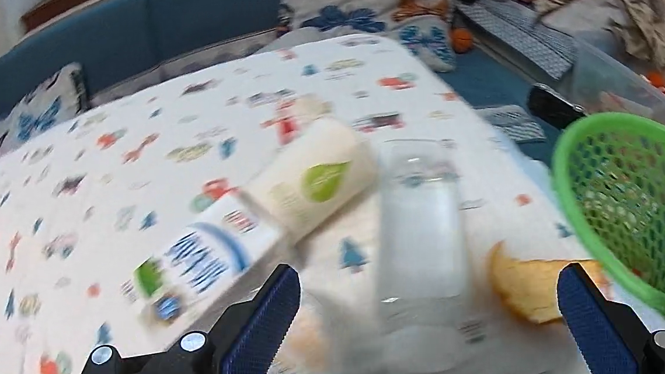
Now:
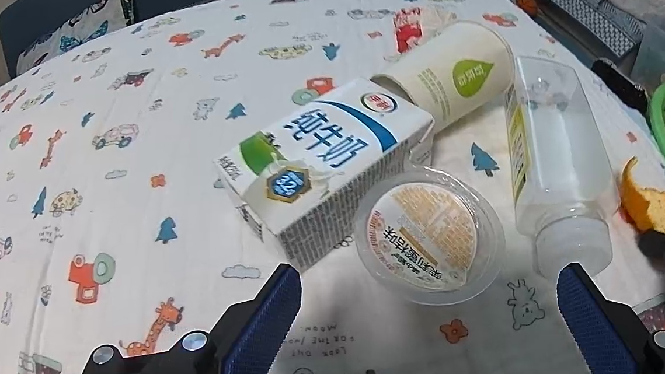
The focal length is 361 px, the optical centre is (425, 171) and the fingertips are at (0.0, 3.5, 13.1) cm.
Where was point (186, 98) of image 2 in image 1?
[111, 206]
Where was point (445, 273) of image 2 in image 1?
out of view
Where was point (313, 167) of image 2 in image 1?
[185, 292]
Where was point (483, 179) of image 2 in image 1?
[349, 277]
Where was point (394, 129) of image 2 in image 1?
[248, 250]
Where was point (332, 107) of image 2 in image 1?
[203, 229]
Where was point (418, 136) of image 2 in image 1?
[272, 253]
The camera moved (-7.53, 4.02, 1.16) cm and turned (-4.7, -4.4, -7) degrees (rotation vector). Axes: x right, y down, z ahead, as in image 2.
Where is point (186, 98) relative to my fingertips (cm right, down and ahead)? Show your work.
In image 1: (111, 206)
Lens distortion: too large to triangulate
Depth ≈ 25.1 cm
Right of the camera ≈ -20.2 cm
Down from the camera ≈ -6.2 cm
Offset = (right, down, depth) - fingertips = (-20.2, -6.2, 25.1) - (0.0, 3.5, 13.1) = (-20.2, -9.7, 12.0) cm
Between the fingers? no
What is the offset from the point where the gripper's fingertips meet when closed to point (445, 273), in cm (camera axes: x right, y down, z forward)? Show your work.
In image 1: out of view, so can't triangulate
Depth ≈ 14.4 cm
Right of the camera = (x - centre x) * depth / focal length = (445 - 425) * 14.4 / 361 = 0.8 cm
Down from the camera = (y - centre y) * depth / focal length = (273 - 171) * 14.4 / 361 = 4.1 cm
Offset = (right, down, depth) - fingertips = (0.8, 4.1, 14.4) - (0.0, 3.5, 13.1) = (0.8, 0.6, 1.3) cm
Between the fingers? maybe
